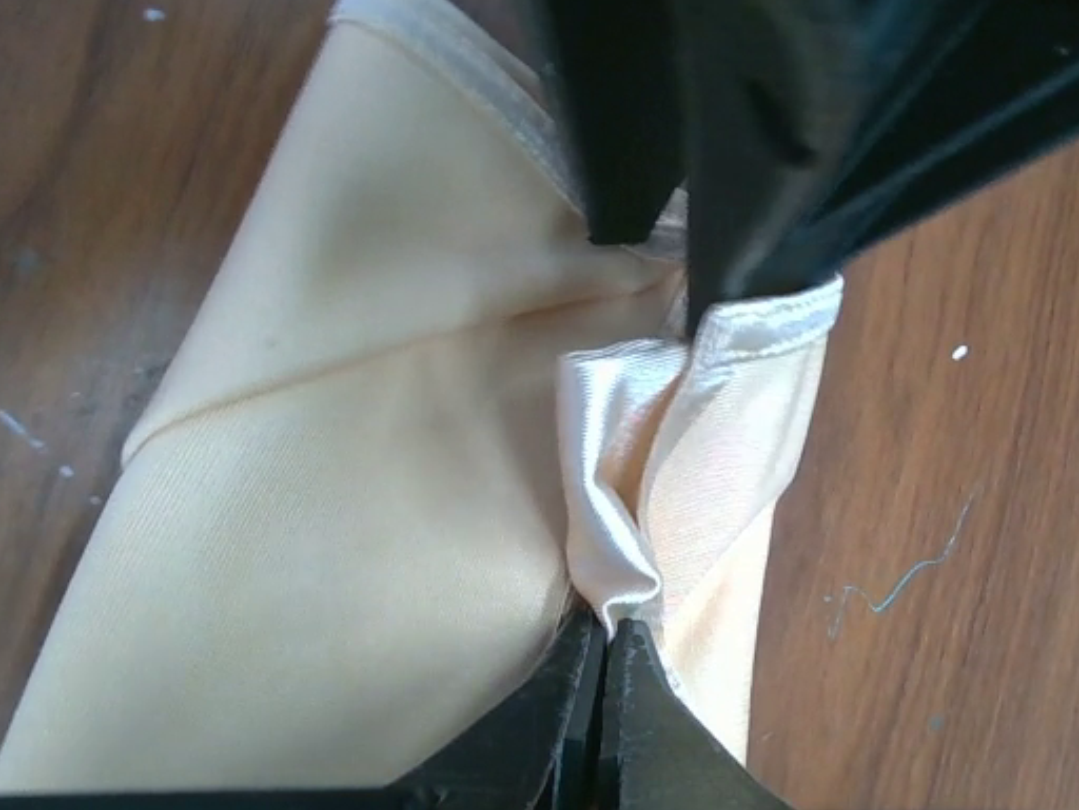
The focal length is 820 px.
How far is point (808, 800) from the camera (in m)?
0.183
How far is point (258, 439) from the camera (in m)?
0.123
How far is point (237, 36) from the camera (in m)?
0.125
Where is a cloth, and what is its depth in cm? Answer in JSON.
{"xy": [433, 418], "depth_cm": 13.5}
